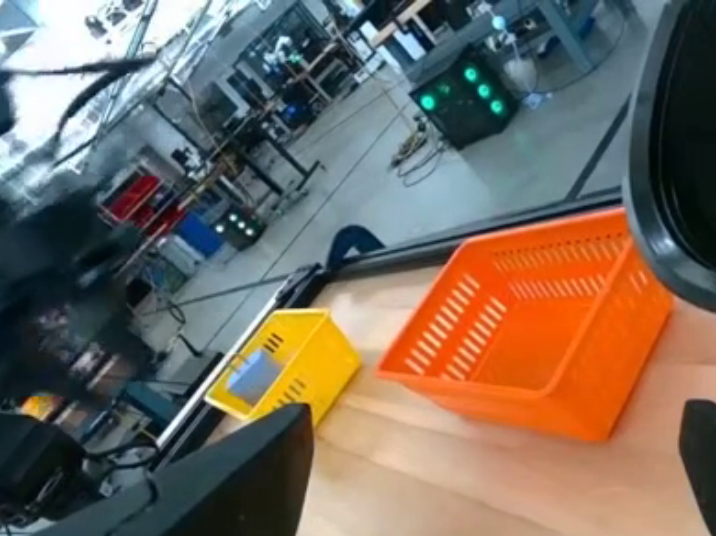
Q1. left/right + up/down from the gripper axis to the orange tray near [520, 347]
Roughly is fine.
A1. 3 centimeters to the right, 9 centimeters down.

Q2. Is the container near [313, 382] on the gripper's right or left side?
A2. Left.

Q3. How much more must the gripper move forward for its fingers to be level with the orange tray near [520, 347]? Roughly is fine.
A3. Around 25 centimeters.

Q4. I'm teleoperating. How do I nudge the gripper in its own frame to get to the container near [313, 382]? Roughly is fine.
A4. 12 centimeters to the left, 16 centimeters down, 34 centimeters forward.

